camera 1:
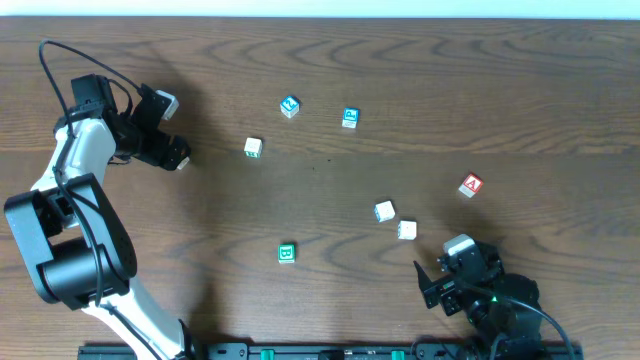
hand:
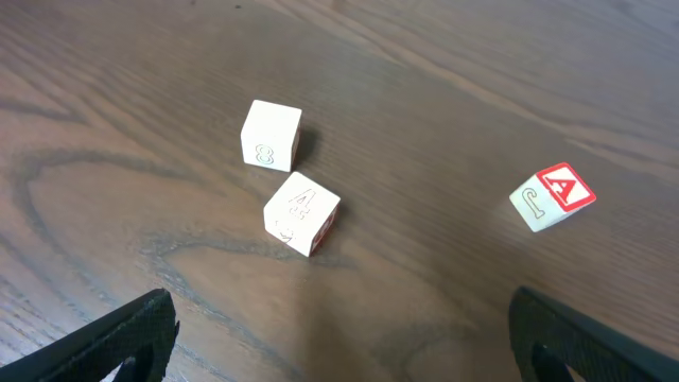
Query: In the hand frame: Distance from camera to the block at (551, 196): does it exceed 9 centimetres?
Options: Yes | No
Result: Yes
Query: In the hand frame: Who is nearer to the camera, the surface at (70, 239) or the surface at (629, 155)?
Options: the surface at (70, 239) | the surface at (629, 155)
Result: the surface at (70, 239)
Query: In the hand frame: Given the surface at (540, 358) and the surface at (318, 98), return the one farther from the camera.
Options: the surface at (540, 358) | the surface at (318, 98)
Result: the surface at (318, 98)
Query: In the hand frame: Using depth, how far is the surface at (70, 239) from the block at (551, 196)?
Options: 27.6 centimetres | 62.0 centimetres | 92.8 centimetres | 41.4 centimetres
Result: 27.6 centimetres
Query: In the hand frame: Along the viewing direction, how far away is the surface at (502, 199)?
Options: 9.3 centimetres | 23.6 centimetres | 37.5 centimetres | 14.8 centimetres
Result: 23.6 centimetres
